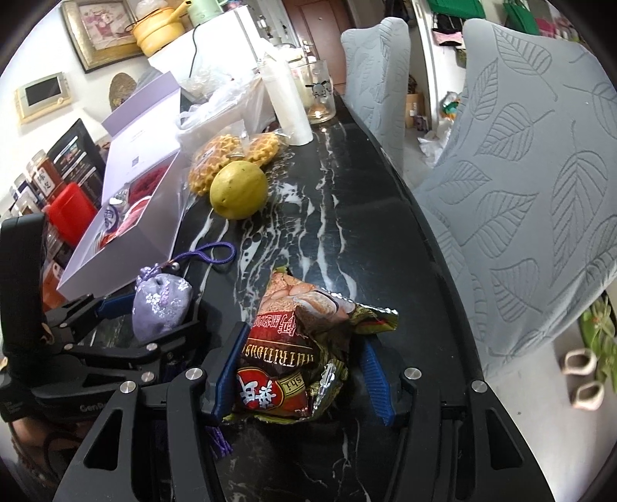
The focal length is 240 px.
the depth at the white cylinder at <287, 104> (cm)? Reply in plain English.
Depth: 26.4 centimeters.

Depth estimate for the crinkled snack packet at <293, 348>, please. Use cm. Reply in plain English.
Estimated at 8.6 centimeters.

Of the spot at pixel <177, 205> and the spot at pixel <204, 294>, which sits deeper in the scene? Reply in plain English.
My answer is the spot at pixel <177, 205>.

